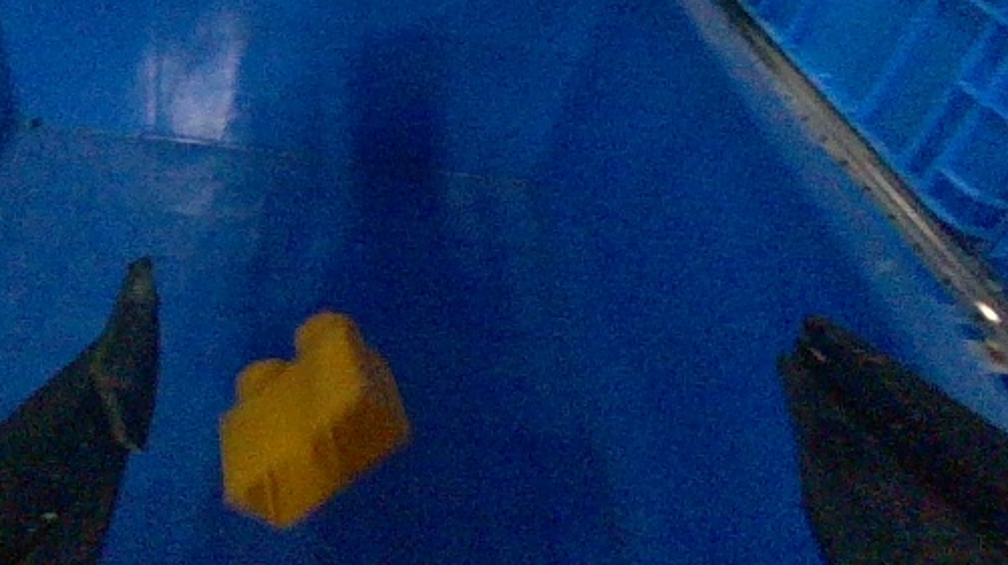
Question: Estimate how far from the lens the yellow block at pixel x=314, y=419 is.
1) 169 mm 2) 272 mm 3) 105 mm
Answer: 2

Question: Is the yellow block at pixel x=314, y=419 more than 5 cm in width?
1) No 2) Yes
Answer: 2

